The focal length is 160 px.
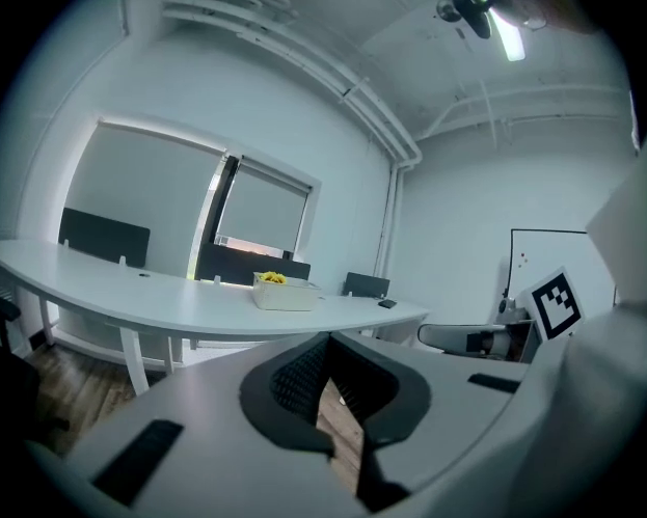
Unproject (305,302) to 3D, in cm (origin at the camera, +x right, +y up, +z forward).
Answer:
(-9.8, -24.2, 84.8)

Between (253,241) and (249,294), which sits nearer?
(249,294)

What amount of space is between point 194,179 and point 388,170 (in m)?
2.30

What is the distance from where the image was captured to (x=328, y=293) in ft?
5.08

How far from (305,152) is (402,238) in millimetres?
1626

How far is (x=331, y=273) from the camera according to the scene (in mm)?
1538

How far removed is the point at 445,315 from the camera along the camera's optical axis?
1.46m

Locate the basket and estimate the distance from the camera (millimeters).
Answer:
(291,298), 791 millimeters

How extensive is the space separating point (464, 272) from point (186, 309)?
226.6cm

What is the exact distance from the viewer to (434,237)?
169.6cm

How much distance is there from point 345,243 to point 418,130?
221.2cm

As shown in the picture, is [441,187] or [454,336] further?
[441,187]

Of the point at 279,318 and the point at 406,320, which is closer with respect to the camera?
the point at 279,318

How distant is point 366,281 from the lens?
1.68 metres

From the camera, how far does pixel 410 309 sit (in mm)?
1434

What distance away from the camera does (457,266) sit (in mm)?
1451

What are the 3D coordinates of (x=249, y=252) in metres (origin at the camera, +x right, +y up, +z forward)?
(-0.493, 0.041, 0.995)

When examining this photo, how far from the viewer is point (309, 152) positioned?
1249 mm
